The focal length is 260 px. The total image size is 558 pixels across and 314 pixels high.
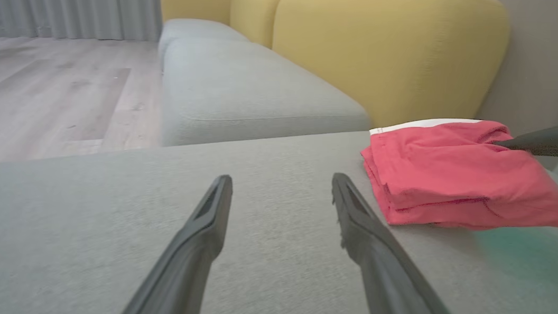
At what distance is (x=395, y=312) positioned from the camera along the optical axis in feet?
0.188

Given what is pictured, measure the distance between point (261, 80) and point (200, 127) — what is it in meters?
0.280

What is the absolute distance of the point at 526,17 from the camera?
66.2 cm

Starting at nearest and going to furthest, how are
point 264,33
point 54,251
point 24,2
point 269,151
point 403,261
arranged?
point 403,261, point 54,251, point 269,151, point 264,33, point 24,2

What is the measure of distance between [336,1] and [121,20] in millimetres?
3107

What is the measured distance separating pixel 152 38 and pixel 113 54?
3.132 feet

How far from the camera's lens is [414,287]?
5.9 centimetres

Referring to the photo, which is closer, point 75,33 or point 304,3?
point 304,3

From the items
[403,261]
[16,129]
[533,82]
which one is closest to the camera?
[403,261]

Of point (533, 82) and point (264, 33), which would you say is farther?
point (264, 33)

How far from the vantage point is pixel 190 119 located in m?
0.582

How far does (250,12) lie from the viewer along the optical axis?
1862 millimetres

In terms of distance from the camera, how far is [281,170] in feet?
1.122

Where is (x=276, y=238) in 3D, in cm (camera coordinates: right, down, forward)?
(-0.3, 7.6, 24.0)

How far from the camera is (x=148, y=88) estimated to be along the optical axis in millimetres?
1690

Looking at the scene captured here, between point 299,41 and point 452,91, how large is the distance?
0.759 metres

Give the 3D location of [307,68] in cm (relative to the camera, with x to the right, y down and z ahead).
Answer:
(13.0, -39.9, 117.3)

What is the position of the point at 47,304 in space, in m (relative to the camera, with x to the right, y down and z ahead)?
(-0.161, 0.102, 0.169)

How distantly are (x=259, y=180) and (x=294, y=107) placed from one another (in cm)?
38.9

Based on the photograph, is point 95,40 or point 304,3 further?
point 95,40

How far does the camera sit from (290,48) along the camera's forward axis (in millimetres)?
1345

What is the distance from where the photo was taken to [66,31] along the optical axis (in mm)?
2861

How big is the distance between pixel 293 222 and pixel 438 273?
13.9 cm
